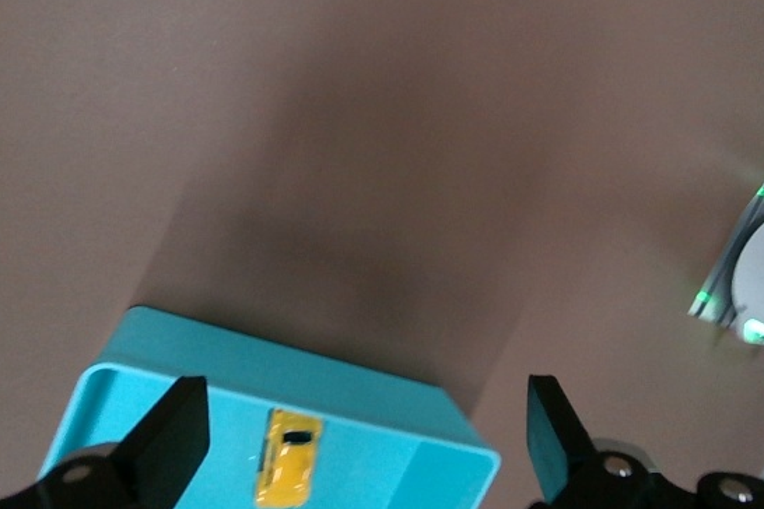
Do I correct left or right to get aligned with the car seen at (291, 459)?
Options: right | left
left
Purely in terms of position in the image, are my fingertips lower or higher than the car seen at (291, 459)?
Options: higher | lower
higher
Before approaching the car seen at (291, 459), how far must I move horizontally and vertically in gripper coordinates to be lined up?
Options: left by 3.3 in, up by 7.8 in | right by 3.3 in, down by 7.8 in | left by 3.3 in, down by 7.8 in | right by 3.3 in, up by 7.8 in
left by 3.3 in, down by 7.8 in
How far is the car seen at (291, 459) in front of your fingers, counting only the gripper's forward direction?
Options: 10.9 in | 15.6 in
10.9 in
